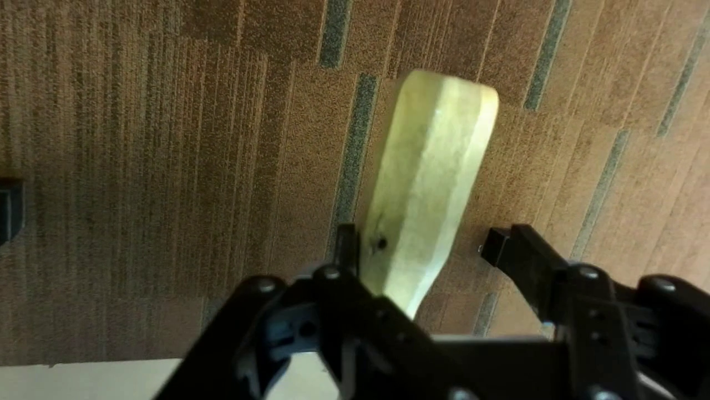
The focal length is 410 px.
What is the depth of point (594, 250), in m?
1.53
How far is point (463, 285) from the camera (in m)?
1.33
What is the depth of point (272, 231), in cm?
102.1
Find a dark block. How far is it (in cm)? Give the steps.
Pixel: (10, 209)
Edge pixels: (11, 177), (11, 239)
Span in pixels = 239 - 177 = 62 px
Physical span ≈ 11.8 cm
Depth = focal length × physical span / span in pixels = 410 × 11.8 / 62 = 78.0 cm
